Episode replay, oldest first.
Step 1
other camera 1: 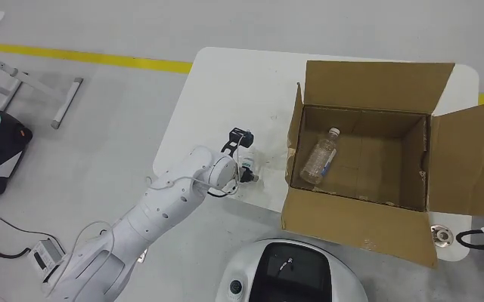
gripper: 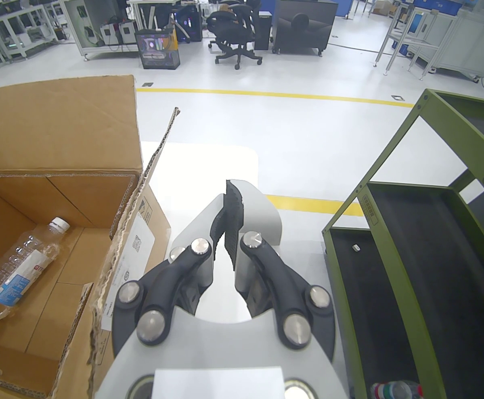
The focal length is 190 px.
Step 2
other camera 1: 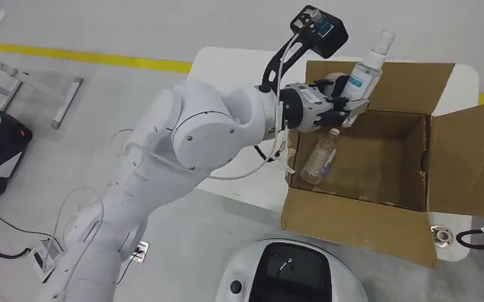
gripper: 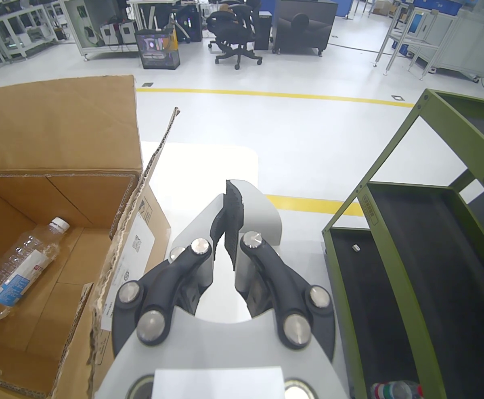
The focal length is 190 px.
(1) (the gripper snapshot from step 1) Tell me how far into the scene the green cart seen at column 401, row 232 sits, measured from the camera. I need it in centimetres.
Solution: 61
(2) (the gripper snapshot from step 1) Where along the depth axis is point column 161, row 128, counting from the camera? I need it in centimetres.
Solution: 167
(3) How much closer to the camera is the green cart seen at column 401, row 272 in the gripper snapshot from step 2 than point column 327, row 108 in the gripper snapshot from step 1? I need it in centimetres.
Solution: 143
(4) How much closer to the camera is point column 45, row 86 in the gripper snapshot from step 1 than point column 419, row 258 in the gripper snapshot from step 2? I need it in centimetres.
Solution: 34
